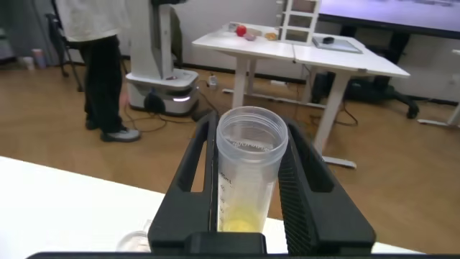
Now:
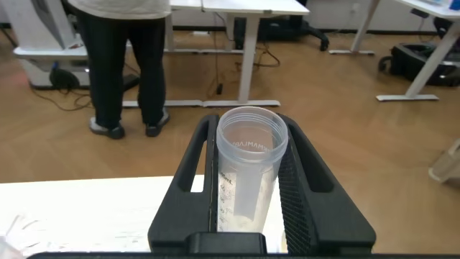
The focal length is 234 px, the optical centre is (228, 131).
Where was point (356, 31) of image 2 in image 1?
[454, 103]
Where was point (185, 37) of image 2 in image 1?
[263, 84]
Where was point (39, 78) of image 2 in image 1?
[136, 100]
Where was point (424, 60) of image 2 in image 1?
out of view
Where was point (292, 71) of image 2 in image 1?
[372, 134]
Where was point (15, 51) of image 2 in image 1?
[127, 76]
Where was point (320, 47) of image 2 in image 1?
[407, 114]
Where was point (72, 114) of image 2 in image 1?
[154, 134]
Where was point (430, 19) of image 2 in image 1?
out of view
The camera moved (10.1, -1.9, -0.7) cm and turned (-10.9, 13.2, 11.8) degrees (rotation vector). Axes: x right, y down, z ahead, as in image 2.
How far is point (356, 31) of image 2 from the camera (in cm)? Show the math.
Match in image 1: (454, 103)
Lens distortion: small
Corrected for the turn = (454, 103) rotated by (10.9, -13.2, -11.8) degrees = (363, 29)
Disparity in x = 363 − 356 = 7 px, too small to triangulate
Estimated depth ≈ 321.8 cm
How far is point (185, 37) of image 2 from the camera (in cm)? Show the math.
Match in image 1: (263, 84)
Lens distortion: small
Corrected for the turn = (263, 84) rotated by (10.9, -13.2, -11.8) degrees = (194, 35)
Disparity in x = 194 − 185 = 9 px, too small to triangulate
Estimated depth ≈ 276.9 cm
